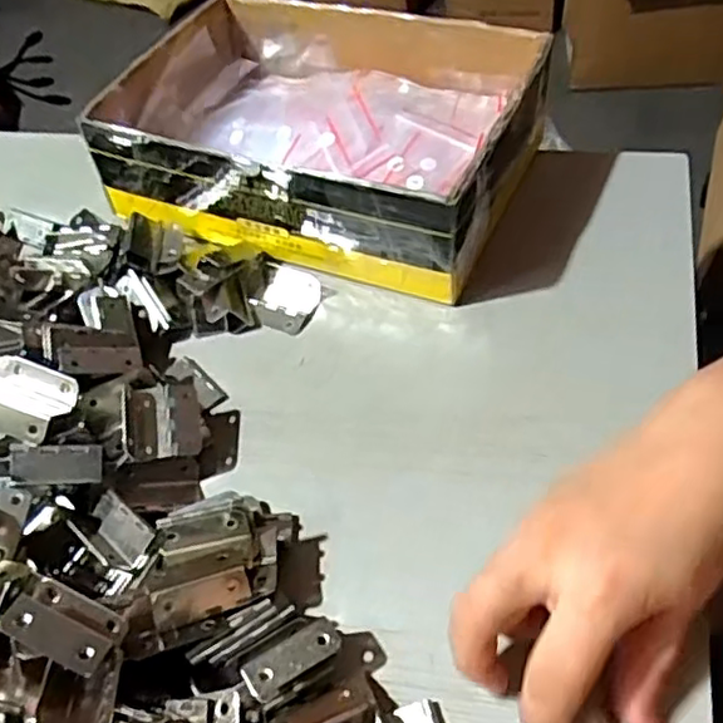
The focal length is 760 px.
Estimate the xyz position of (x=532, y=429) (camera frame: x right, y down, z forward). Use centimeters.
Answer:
(8.8, 3.6, 38.9)

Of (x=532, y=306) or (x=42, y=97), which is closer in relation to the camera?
(x=532, y=306)

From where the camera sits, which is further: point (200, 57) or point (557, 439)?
point (200, 57)

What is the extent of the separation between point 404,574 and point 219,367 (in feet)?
0.547

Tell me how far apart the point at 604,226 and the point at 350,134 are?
0.168 m

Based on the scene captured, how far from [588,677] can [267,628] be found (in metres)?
0.131

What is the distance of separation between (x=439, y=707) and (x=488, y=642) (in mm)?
45

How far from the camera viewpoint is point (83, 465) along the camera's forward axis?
36.3 centimetres

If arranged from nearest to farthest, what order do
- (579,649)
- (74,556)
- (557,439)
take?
(579,649)
(74,556)
(557,439)

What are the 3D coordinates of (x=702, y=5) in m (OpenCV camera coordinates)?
(0.760, -0.787, 1.789)

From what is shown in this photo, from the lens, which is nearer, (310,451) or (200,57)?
(310,451)

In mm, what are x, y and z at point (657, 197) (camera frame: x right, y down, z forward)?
(190, -104, 505)

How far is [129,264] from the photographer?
46.2 cm

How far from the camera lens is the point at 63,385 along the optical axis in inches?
15.10

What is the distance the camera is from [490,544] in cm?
35.7

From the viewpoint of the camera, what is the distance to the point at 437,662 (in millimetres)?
316

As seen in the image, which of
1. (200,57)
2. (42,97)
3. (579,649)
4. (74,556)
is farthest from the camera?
(42,97)

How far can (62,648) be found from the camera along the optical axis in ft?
0.910

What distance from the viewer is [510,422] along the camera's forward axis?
0.396m

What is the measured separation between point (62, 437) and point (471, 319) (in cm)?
23.1

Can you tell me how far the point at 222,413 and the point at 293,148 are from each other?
7.51 inches

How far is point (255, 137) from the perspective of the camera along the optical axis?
527mm

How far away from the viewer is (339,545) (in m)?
0.359
